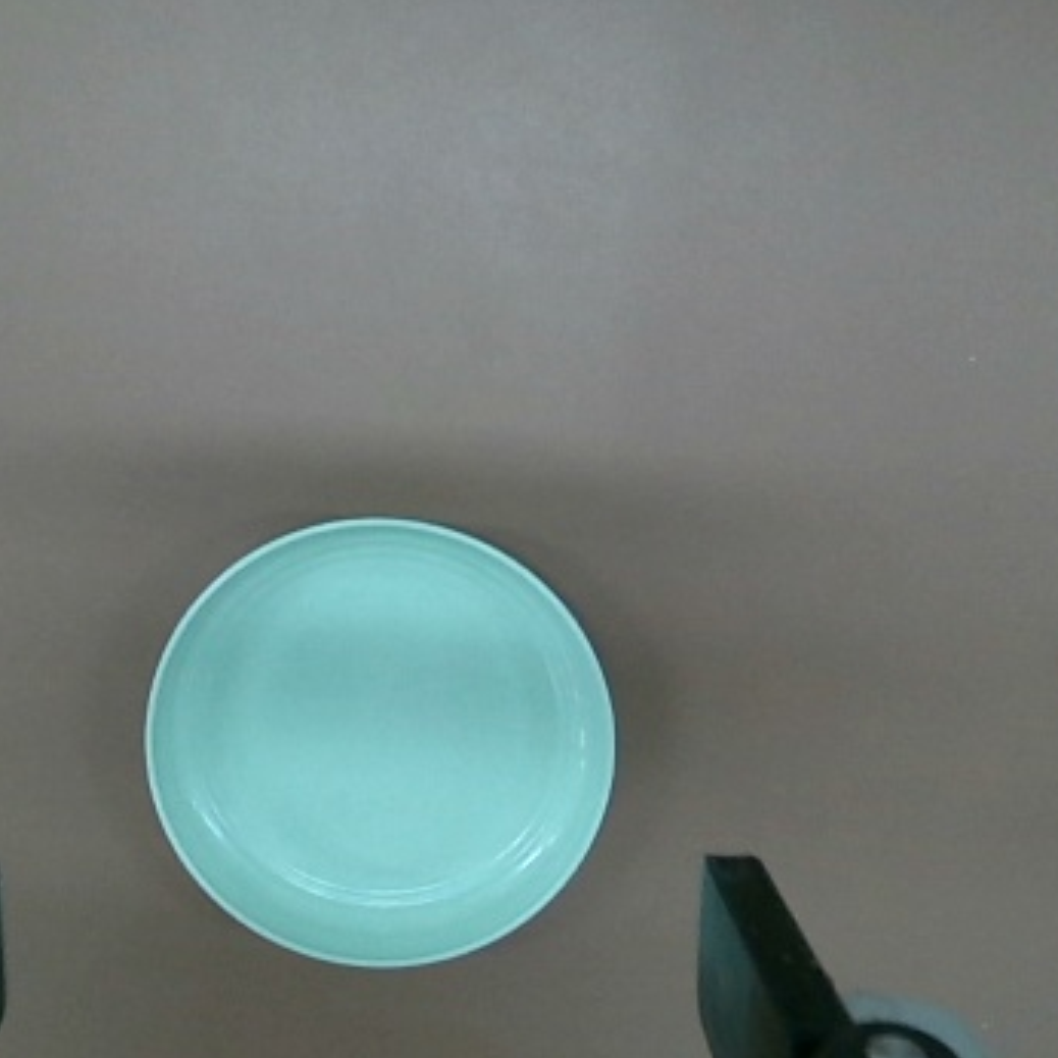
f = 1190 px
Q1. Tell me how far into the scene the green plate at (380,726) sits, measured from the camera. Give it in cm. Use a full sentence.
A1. The z-distance from the camera to the green plate at (380,726) is 51.9 cm.

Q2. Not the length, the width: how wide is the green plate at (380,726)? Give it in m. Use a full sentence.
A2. The true width of the green plate at (380,726) is 0.197 m.

